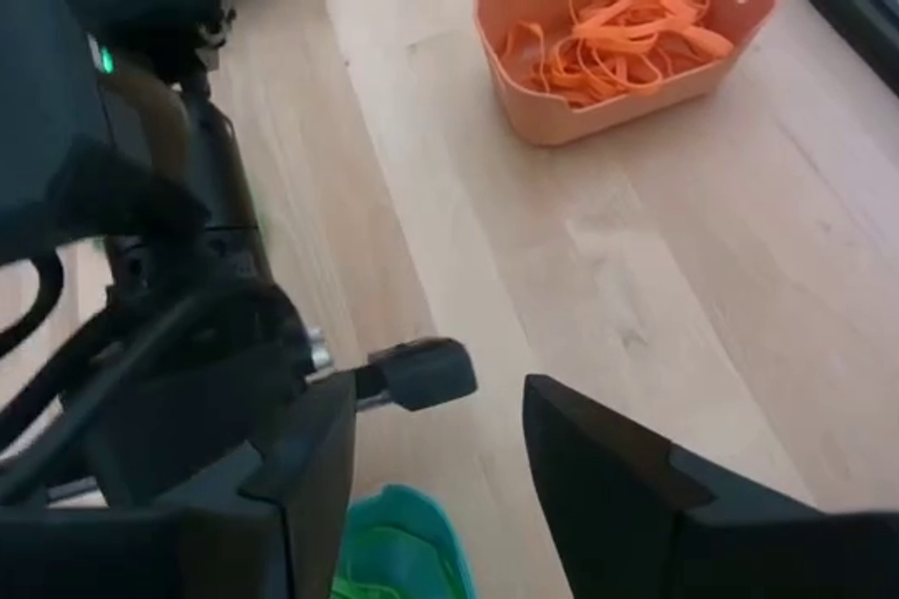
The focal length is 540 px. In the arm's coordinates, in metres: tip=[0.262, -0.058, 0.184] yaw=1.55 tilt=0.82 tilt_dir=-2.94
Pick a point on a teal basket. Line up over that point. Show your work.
Teal basket: pixel (403, 563)
Where the gripper would land: (501, 490)
Offset right in the picture ≈ -0.051 m
Offset up in the picture ≈ -0.035 m
Picture right, in the arm's axes = (cos(yaw), sin(yaw)) = (cos(1.55), sin(1.55)) = (0.021, 1.000)
Picture up, in the arm's axes = (-sin(yaw), cos(yaw)) = (-1.000, 0.021)
Move = offset right × picture right + offset up × picture up = -0.051 × (0.021, 1.000) + (-0.035) × (-1.000, 0.021) = (0.034, -0.052) m
Goal = tip + move = (0.262, -0.058) + (0.034, -0.052) = (0.296, -0.110) m
Length of the move = √(0.034² + (-0.052)²) = 0.062 m
Lined up already (within 0.02 m)? 0.062 ≥ 0.02, so no
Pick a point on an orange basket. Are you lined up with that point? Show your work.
Orange basket: pixel (551, 123)
Where the gripper would land: (501, 490)
Offset right in the picture ≈ 0.047 m
Offset up in the picture ≈ 0.200 m
Picture right, in the arm's axes = (cos(yaw), sin(yaw)) = (cos(1.55), sin(1.55)) = (0.021, 1.000)
Picture up, in the arm's axes = (-sin(yaw), cos(yaw)) = (-1.000, 0.021)
Move = offset right × picture right + offset up × picture up = 0.047 × (0.021, 1.000) + 0.200 × (-1.000, 0.021) = (-0.199, 0.051) m
Goal = tip + move = (0.262, -0.058) + (-0.199, 0.051) = (0.063, -0.007) m
Length of the move = √((-0.199)² + 0.051²) = 0.205 m
Lined up (within 0.02 m)? 0.205 ≥ 0.02, so no
